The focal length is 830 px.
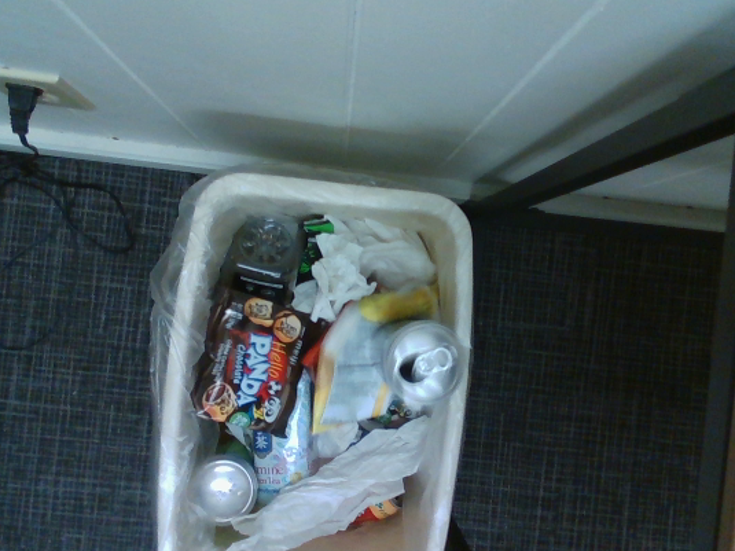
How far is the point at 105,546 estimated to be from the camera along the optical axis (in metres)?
0.894

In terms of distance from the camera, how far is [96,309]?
2.920ft

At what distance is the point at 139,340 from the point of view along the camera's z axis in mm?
892

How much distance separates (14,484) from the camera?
889mm

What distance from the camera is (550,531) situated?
3.147ft

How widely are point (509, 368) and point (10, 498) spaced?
0.551m

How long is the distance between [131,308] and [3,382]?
150 millimetres

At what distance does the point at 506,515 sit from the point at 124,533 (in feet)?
1.368

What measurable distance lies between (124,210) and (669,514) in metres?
0.698

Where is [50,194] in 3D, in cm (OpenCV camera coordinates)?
(-33.3, -8.6, 88.7)

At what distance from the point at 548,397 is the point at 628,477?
129mm

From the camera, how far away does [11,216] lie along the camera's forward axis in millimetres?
884

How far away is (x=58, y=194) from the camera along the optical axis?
887mm

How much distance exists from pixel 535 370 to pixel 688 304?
19.4 cm

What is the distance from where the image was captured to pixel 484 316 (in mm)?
951

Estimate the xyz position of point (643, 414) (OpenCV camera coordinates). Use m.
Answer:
(0.317, 0.159, 0.962)

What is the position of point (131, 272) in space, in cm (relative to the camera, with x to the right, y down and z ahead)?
(-25.0, -0.3, 89.1)

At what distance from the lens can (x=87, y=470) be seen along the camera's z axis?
2.928ft
